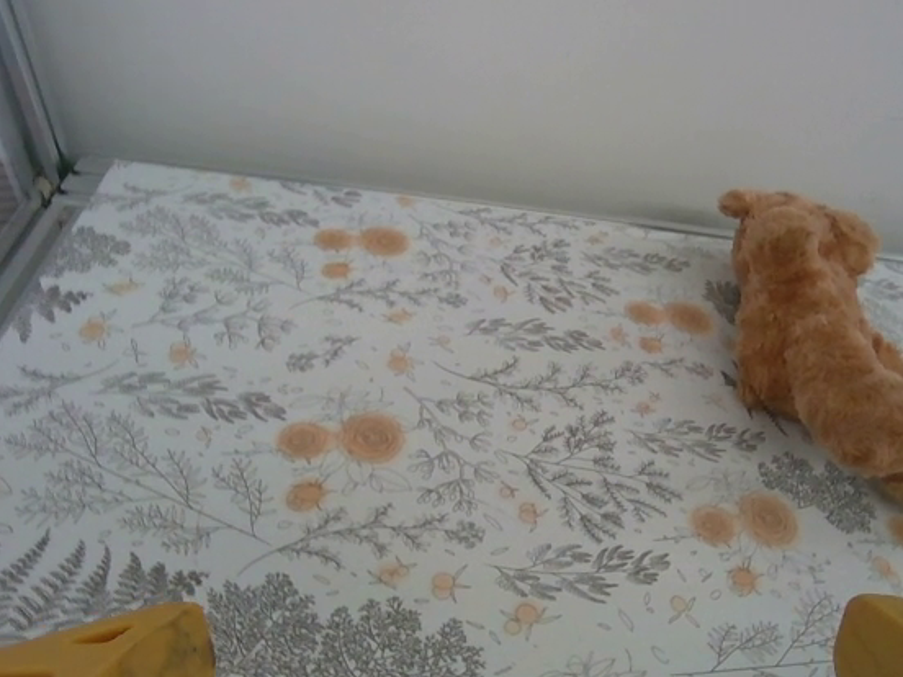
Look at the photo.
The teddy bear: how far in front of the fingers, along the direction the hand points (centimetres)? Answer in JSON.
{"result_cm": 31.3}
left or right of the gripper, the teddy bear? Answer in JSON.
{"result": "right"}
